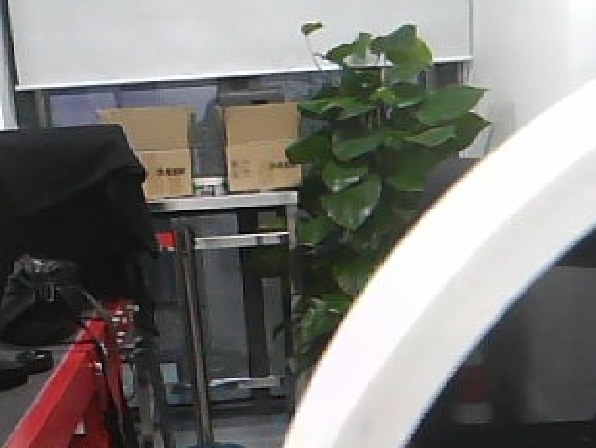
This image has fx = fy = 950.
(1) which is deeper the cardboard box seen at (259, 130) or the white curved PVC pipe strap seen at (533, 197)
Solution: The cardboard box.
(2) With the gripper opened to 0.3 m, will the cardboard box seen at (259, 130) fit between the fingers?
Solution: Yep.
(3) How far is the white curved PVC pipe strap seen at (533, 197) away from the cardboard box seen at (259, 130), in m? No need to be exact.
Solution: Around 3.1 m.
